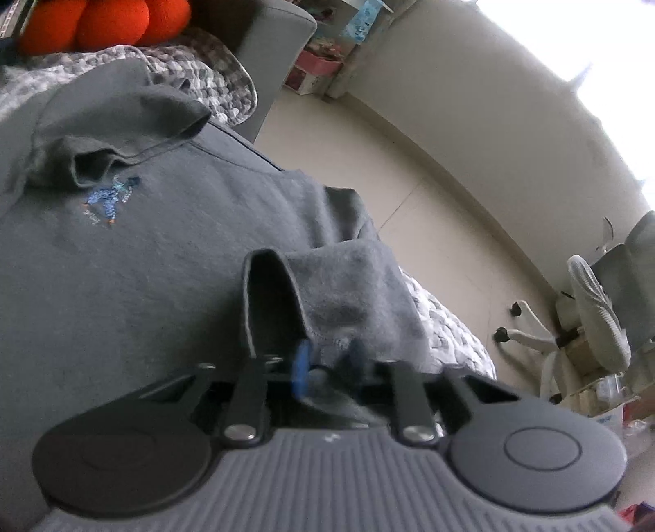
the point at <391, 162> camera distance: 159.6 centimeters.
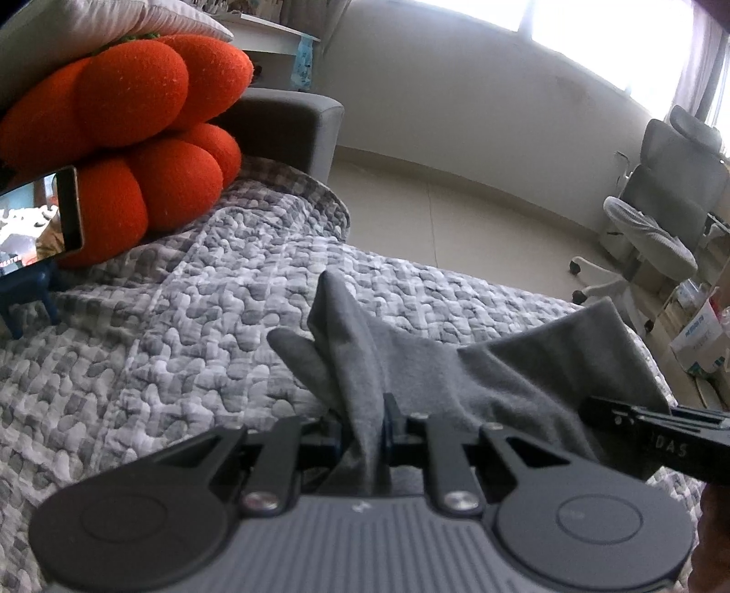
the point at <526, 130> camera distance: 168.5 centimeters.
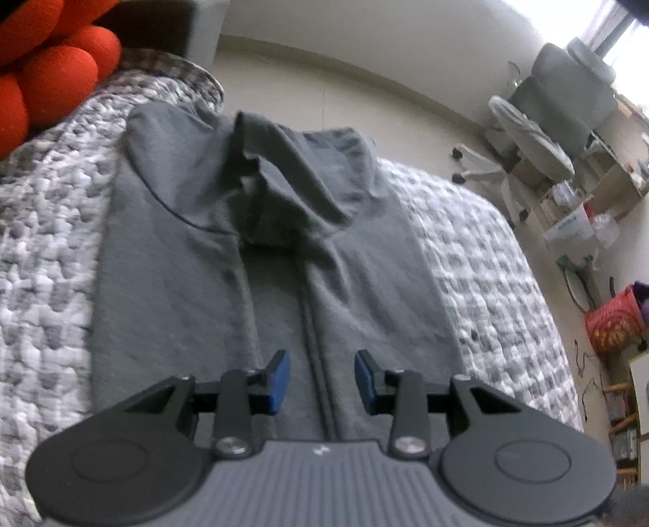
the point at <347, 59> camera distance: 160.3 centimeters.
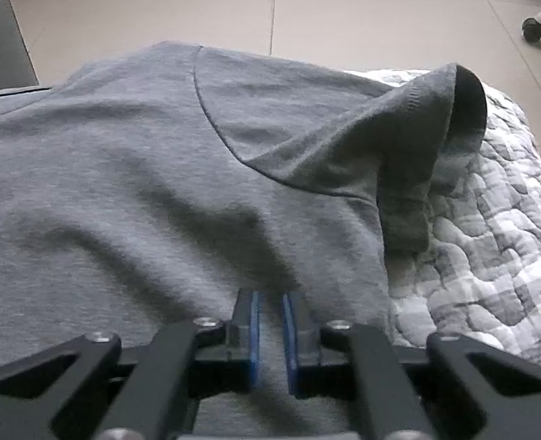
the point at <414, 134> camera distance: 22.4 centimeters.
